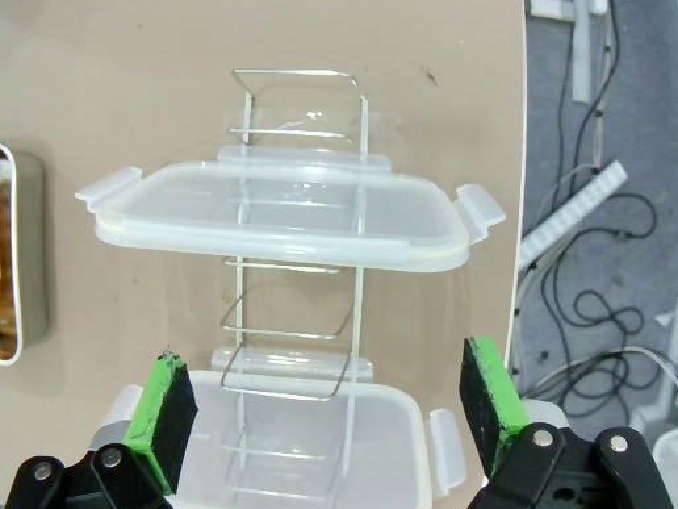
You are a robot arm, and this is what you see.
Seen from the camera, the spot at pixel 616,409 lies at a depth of 1.4 metres.
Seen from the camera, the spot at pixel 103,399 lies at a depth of 0.4 metres.
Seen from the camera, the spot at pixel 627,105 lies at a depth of 1.3 metres.
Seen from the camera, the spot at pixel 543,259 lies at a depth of 1.4 metres.
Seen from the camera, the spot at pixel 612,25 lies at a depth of 1.3 metres.
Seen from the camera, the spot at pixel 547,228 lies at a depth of 1.3 metres.
